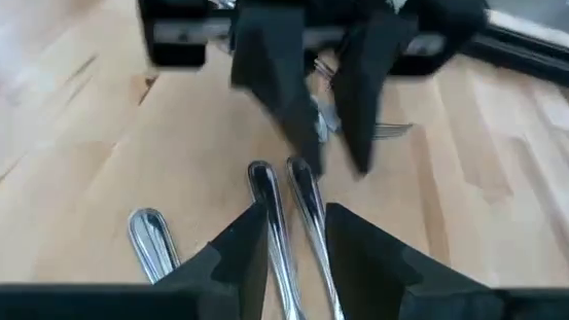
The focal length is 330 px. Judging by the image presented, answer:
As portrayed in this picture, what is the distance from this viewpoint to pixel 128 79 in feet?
0.814

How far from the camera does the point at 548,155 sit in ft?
1.079

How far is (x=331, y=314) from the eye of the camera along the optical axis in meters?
0.181

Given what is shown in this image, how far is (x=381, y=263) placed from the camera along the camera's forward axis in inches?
2.67

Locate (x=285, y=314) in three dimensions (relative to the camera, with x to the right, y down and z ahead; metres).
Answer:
(0.000, 0.081, 0.175)

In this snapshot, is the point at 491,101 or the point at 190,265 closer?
the point at 190,265

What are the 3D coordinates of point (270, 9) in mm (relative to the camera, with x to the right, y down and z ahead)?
(-7, -72, 158)

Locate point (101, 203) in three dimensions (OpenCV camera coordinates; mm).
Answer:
(-105, 25, 184)

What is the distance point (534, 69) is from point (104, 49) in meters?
0.484

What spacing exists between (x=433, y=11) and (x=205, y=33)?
0.125m

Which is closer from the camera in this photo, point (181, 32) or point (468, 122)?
point (181, 32)

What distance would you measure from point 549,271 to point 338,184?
0.158 meters

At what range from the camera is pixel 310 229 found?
0.209m

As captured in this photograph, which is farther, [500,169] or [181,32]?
[500,169]

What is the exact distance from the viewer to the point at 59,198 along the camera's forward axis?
7.07 inches

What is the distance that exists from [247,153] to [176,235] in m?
0.076

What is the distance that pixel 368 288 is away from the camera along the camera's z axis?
7.3 cm

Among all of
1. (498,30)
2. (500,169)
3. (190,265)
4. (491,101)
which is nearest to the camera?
(190,265)

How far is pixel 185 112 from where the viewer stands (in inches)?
9.55

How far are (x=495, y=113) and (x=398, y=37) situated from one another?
24.2 centimetres

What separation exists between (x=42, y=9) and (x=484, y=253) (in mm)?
396

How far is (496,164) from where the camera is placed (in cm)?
30.0

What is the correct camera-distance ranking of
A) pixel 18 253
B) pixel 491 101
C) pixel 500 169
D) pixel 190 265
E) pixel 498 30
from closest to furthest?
pixel 190 265 → pixel 18 253 → pixel 500 169 → pixel 491 101 → pixel 498 30
